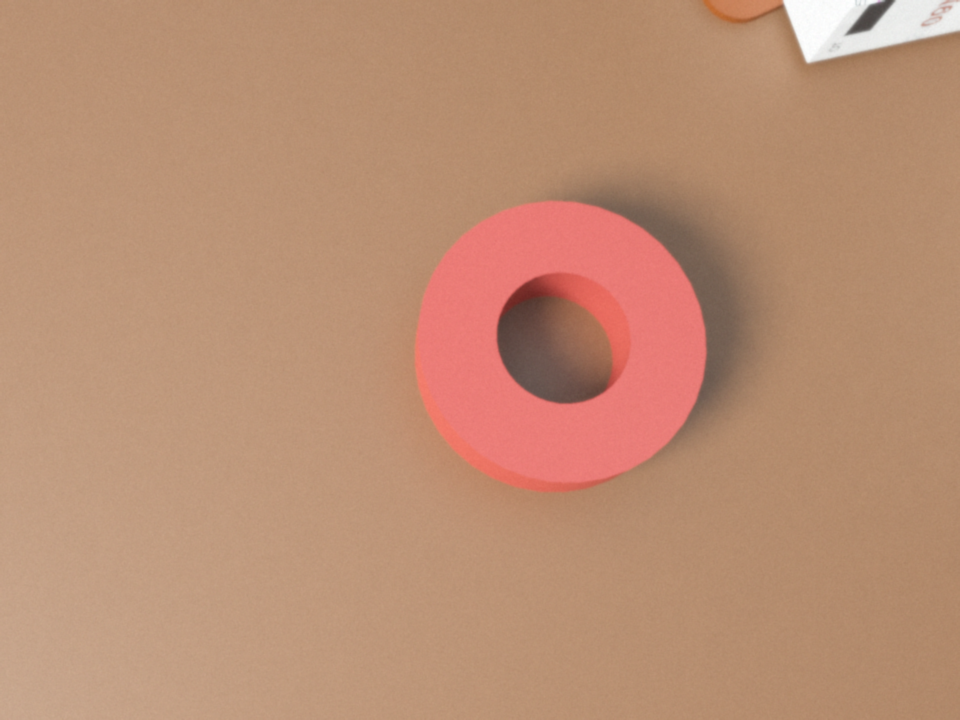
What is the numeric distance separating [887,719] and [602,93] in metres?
0.174

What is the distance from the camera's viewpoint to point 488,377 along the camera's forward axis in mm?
236

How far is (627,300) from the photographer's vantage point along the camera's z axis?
244mm

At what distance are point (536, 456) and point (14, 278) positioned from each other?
13.4cm

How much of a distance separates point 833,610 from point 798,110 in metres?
0.134

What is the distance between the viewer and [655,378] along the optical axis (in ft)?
0.789

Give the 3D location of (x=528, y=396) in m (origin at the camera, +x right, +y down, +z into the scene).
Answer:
(0.011, 0.008, 0.236)

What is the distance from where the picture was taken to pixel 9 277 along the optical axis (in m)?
0.250

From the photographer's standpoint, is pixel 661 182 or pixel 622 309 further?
pixel 661 182

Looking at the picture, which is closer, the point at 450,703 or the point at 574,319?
the point at 450,703

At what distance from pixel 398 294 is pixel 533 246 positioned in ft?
0.123

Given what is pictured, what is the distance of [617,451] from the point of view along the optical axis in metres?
0.235

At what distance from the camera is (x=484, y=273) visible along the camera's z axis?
24.2cm

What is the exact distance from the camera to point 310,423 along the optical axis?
0.249m

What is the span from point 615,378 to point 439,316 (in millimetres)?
46

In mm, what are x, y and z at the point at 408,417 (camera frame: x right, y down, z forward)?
(-18, 14, 252)

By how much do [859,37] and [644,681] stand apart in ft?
0.584

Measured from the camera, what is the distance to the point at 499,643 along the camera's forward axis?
0.791ft

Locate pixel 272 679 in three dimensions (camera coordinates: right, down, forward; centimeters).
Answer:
(-4.7, 7.3, 23.4)

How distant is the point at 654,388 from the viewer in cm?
24.0
